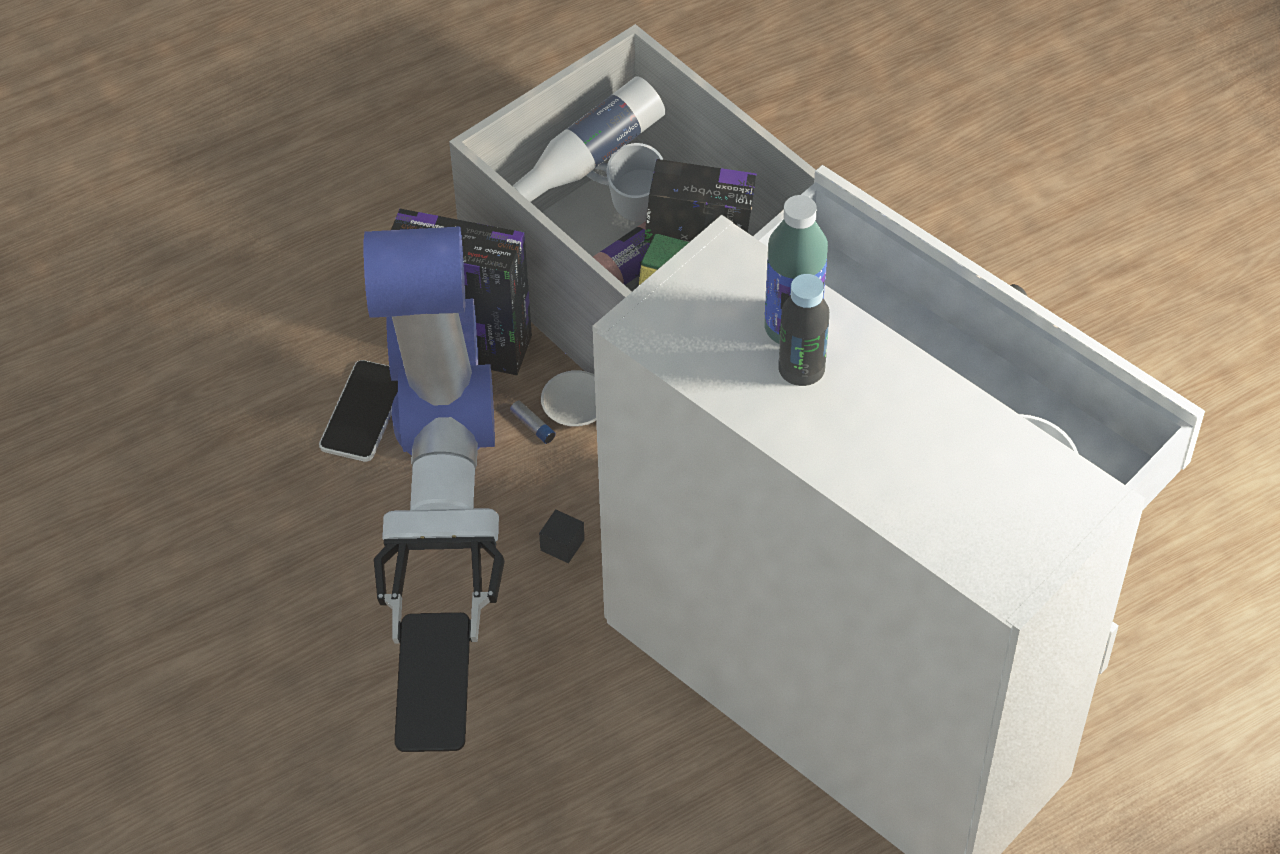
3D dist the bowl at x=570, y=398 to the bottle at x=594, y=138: 0.32 metres
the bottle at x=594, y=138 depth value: 3.10 metres
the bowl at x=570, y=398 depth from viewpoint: 3.09 metres
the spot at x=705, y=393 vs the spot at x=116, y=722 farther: the spot at x=116, y=722
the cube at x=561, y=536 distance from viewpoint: 2.93 metres
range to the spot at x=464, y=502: 2.69 metres
